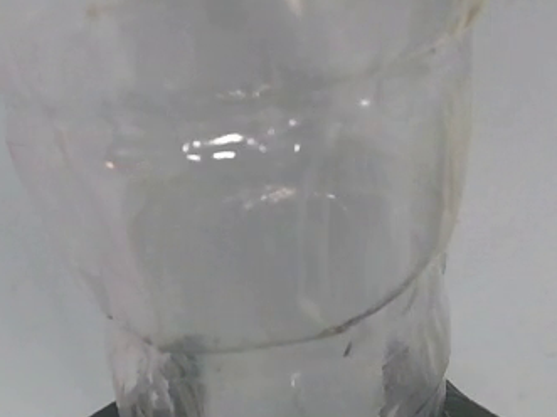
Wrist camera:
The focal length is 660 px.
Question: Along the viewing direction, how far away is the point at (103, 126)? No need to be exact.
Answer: 344 mm

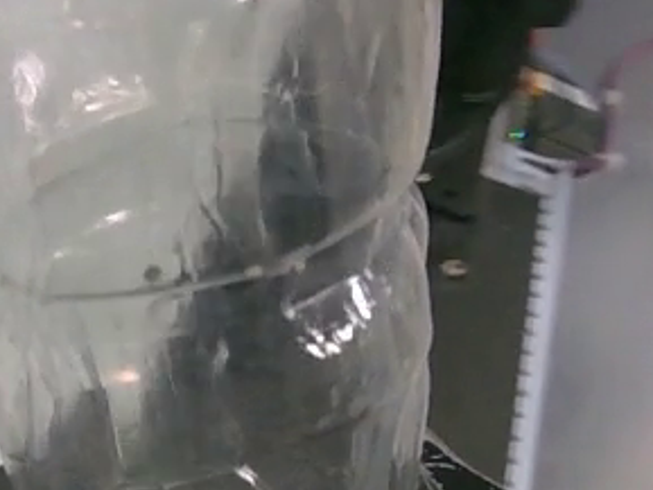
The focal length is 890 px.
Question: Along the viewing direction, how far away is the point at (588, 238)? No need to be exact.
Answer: 465 mm

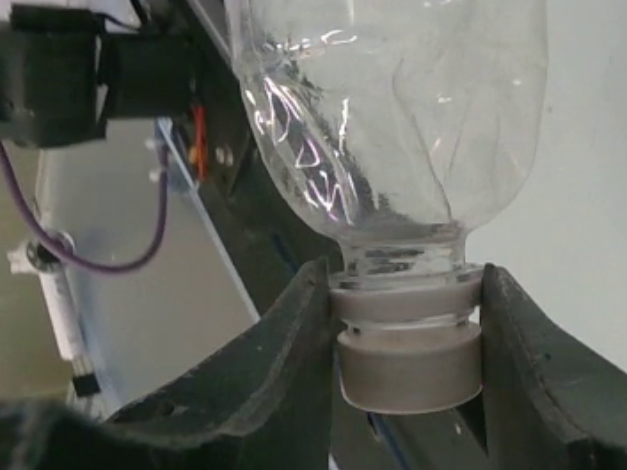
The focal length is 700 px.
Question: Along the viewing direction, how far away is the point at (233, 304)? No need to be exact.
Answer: 535 mm

